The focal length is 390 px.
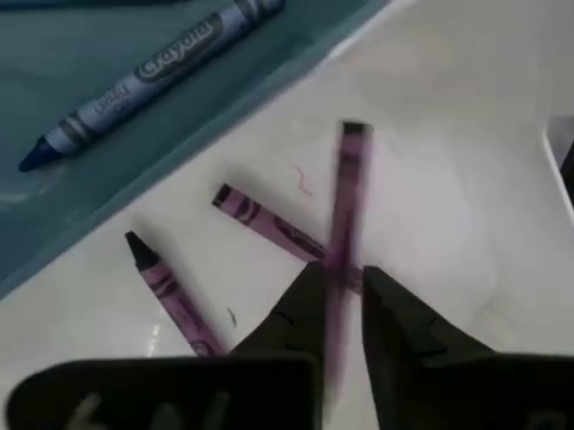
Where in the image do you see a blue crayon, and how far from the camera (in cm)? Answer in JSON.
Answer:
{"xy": [144, 78], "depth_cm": 10.8}

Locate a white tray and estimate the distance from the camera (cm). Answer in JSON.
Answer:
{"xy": [484, 204], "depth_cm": 13.5}

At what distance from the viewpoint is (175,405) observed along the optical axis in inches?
1.41

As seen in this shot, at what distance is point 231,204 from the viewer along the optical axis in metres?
0.13

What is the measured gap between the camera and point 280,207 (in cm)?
13.2

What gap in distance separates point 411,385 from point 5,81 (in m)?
0.13

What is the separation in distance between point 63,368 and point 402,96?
0.12m

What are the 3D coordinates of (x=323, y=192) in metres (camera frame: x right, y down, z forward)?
(0.013, -0.008, 0.131)

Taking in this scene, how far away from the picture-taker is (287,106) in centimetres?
12.1

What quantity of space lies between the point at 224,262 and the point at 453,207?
85 mm

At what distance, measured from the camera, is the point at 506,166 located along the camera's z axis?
0.418ft

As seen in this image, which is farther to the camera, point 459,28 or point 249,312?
point 249,312

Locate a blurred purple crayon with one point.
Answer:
(348, 190)

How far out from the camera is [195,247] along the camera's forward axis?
13.3 centimetres

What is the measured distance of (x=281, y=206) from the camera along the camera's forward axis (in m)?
0.13

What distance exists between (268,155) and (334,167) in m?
0.02

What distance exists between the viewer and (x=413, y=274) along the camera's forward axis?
0.14 meters

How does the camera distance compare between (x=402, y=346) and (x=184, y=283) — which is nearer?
(x=402, y=346)

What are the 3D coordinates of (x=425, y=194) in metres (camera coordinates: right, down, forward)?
(0.049, -0.007, 0.135)
